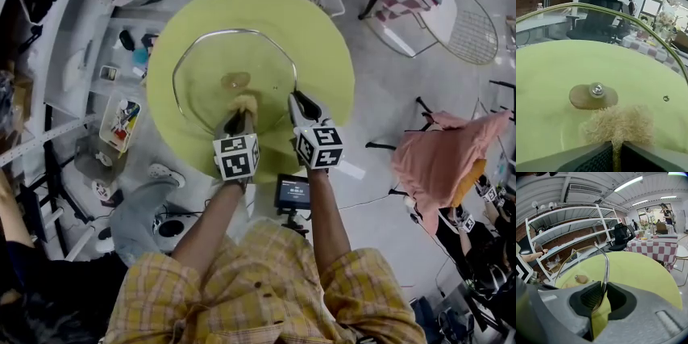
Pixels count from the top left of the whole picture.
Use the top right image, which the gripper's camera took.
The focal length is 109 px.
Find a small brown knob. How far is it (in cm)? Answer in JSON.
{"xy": [593, 96], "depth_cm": 13.9}
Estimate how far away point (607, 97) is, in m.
0.157
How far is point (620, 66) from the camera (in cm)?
29.3
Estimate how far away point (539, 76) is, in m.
0.183
